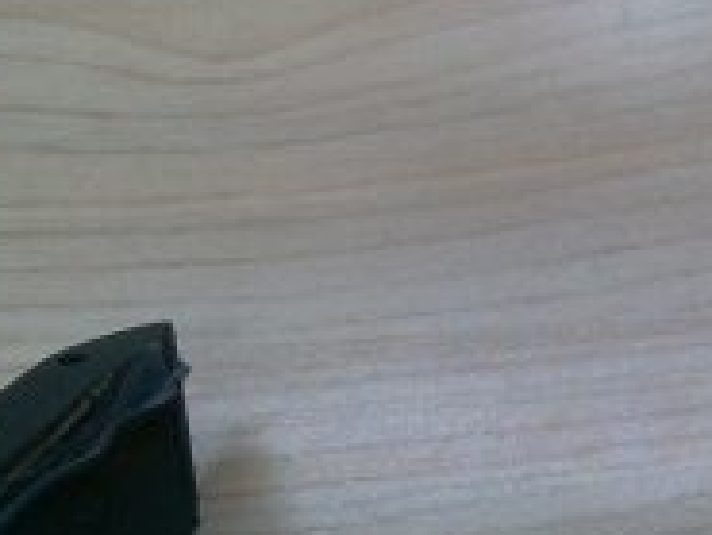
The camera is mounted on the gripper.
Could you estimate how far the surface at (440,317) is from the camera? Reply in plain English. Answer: Looking through the camera, the surface at (440,317) is about 4.3 in away.
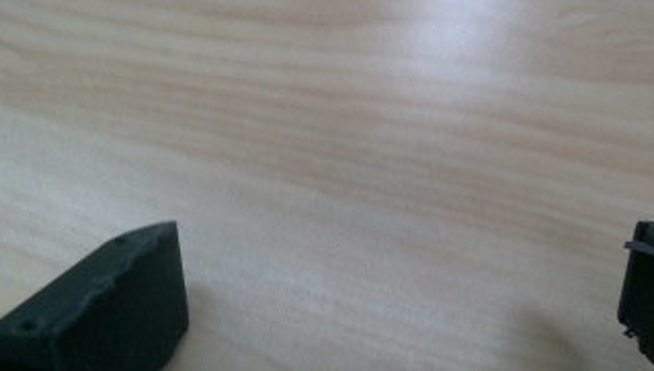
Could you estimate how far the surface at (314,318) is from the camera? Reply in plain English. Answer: Looking through the camera, the surface at (314,318) is about 4.0 in away.
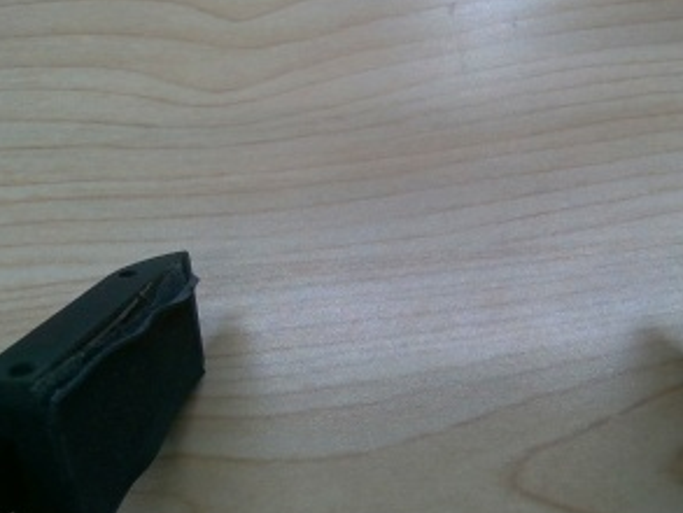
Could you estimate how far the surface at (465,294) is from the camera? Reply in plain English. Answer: Looking through the camera, the surface at (465,294) is about 4.0 in away.
